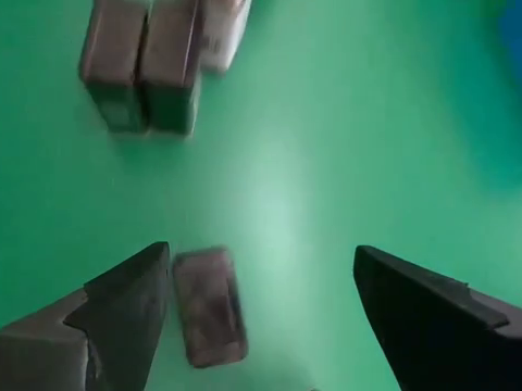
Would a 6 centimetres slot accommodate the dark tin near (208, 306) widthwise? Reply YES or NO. YES
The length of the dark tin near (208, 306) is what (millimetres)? approximately 55 millimetres
